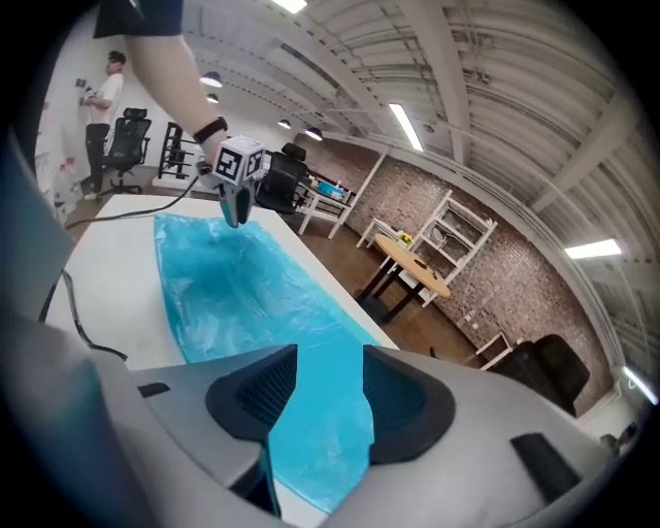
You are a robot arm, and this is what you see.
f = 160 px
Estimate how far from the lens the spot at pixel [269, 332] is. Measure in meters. 0.225 meters.
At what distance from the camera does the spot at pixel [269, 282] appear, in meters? 0.312 meters.
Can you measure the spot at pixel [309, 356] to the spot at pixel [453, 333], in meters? 3.506 meters.
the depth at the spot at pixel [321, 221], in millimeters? 3730 millimeters.
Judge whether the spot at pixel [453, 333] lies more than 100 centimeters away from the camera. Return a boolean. True
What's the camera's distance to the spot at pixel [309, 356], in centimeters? 22.5 centimeters.
